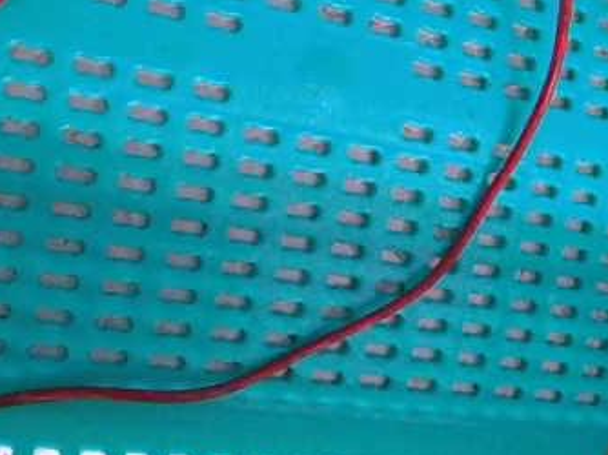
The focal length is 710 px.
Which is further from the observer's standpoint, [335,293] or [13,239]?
[335,293]

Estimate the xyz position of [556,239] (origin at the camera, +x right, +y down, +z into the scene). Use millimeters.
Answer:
(77, 3, 222)

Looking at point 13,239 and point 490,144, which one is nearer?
point 13,239

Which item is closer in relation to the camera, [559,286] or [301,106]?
[301,106]

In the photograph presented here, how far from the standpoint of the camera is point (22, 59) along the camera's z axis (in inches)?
6.54

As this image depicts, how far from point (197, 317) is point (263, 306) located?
0.059ft

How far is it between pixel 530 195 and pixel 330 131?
0.221ft

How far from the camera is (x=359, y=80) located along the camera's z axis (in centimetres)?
19.5

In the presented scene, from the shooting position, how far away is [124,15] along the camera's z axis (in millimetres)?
172

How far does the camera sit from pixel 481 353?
0.713 ft

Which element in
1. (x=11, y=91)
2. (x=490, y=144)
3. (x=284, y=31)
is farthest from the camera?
(x=490, y=144)

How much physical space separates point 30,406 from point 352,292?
0.295ft

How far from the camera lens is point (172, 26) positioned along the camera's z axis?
6.93 inches

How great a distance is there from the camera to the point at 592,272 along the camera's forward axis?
22.8cm

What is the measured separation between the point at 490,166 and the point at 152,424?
0.394ft

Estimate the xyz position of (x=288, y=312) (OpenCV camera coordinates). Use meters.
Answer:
(-0.005, 0.023, 0.198)

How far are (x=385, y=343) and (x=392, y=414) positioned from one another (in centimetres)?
2.1

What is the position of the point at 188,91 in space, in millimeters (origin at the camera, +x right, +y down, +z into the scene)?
(-30, -35, 179)

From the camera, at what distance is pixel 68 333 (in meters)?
0.175

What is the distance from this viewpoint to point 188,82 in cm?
17.9

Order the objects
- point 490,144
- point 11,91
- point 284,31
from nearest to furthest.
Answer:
point 11,91 < point 284,31 < point 490,144

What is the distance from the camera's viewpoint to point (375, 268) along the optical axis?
0.202 meters

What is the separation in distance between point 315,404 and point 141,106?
3.73 inches
